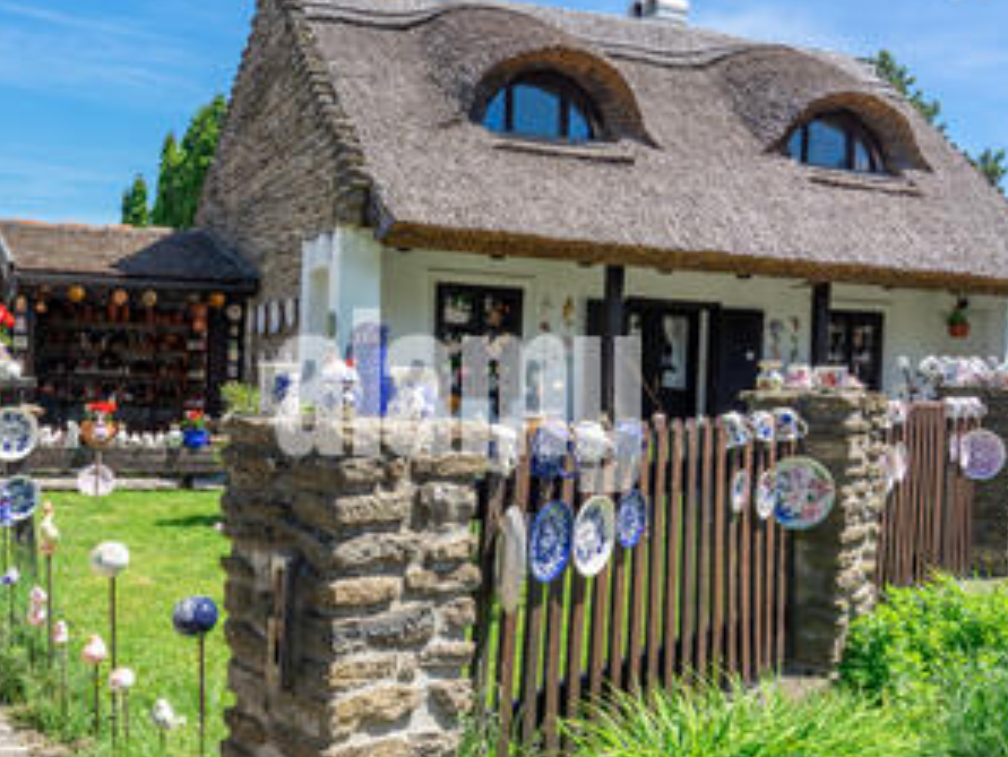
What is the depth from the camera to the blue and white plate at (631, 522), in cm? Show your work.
Opposite edges: (632, 488), (630, 549)
Actual span across the line of sight ~ 23.4 cm
Span in pixels = sqrt((632 - 630)**2 + (549 - 488)**2) = 61 px
Focal length ~ 1020 px
Distance from the camera = focal length * actual span / span in pixels = 1020 * 23.4 / 61 = 391.3 cm
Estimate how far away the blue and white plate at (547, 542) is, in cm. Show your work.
Opposite edges: (553, 500), (546, 583)
Actual span across the line of sight ~ 28.1 cm
Span in pixels = sqrt((553 - 546)**2 + (583 - 500)**2) = 83 px
Distance from the camera = focal length * actual span / span in pixels = 1020 * 28.1 / 83 = 345.3 cm
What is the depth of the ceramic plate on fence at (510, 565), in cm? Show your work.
Opposite edges: (512, 505), (512, 612)
Actual span across the line of sight ~ 34.0 cm
Span in pixels = 612 - 505 = 107 px
Distance from the camera = focal length * actual span / span in pixels = 1020 * 34.0 / 107 = 324.1 cm
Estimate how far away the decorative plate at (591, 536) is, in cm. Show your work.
Opposite edges: (594, 495), (592, 578)
Actual span across the line of sight ~ 29.7 cm
Span in pixels = sqrt((594 - 592)**2 + (578 - 495)**2) = 83 px
Distance from the camera = focal length * actual span / span in pixels = 1020 * 29.7 / 83 = 365.0 cm
